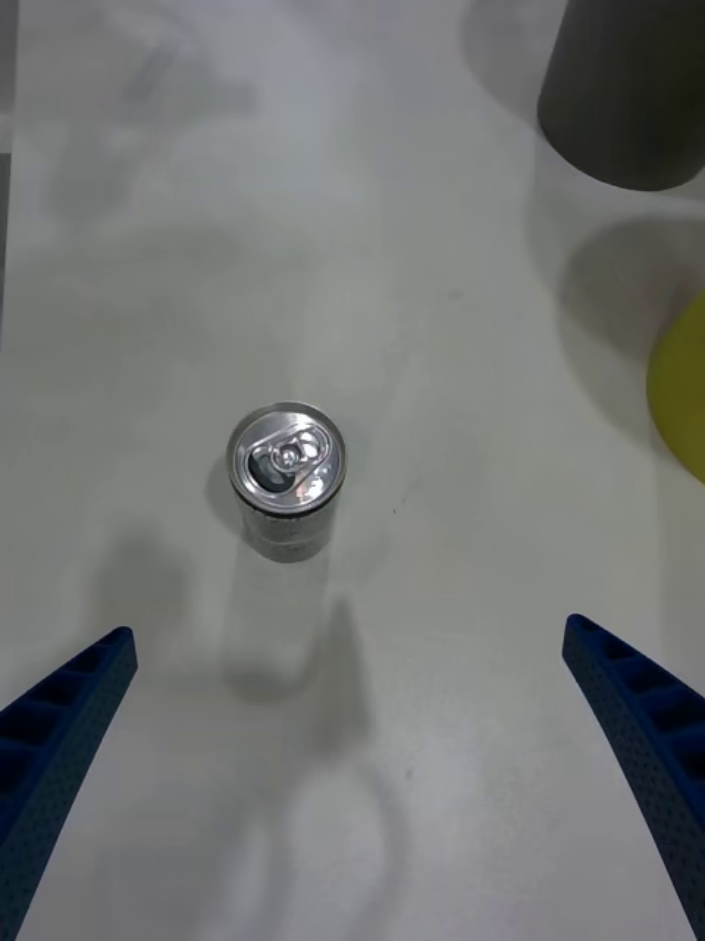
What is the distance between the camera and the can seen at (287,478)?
Approximately 24.2 cm.
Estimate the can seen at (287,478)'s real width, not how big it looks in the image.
Approximately 4.7 cm.
